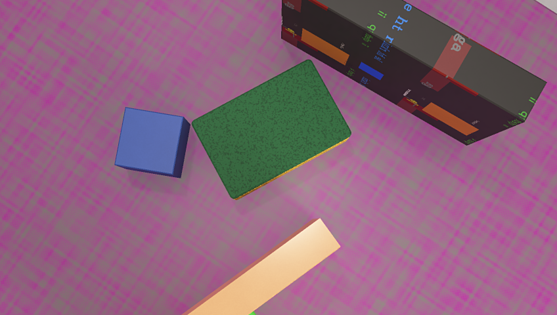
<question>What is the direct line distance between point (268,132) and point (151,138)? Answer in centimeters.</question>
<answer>7.8</answer>
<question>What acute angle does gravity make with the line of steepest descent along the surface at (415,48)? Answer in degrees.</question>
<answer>90</answer>
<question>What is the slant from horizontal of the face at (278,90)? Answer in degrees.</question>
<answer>0</answer>
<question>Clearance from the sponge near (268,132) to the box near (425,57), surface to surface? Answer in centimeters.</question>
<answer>0.9</answer>
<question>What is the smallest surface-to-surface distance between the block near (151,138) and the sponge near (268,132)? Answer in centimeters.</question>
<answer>0.5</answer>
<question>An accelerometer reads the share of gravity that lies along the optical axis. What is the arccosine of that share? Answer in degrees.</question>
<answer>5</answer>
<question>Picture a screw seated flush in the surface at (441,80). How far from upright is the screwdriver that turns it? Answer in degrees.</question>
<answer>90</answer>
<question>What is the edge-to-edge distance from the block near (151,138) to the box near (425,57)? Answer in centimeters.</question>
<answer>9.0</answer>
